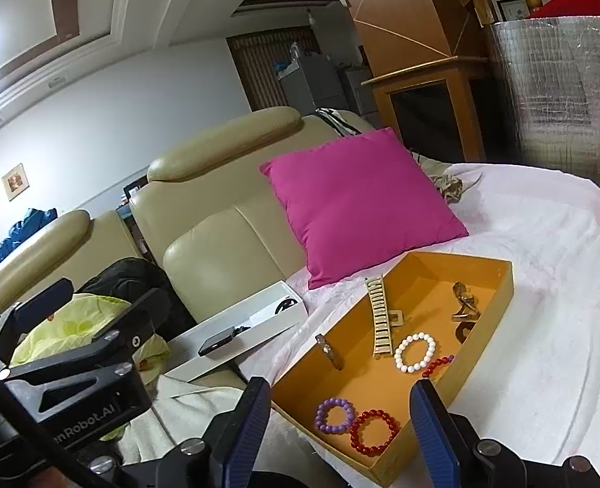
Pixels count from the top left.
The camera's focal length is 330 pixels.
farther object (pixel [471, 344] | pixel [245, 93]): Pixel [245, 93].
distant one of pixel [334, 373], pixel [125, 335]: Pixel [334, 373].
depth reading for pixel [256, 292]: 0.760 m.
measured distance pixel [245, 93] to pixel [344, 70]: 1.523 m.
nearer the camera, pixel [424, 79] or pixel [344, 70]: Pixel [424, 79].
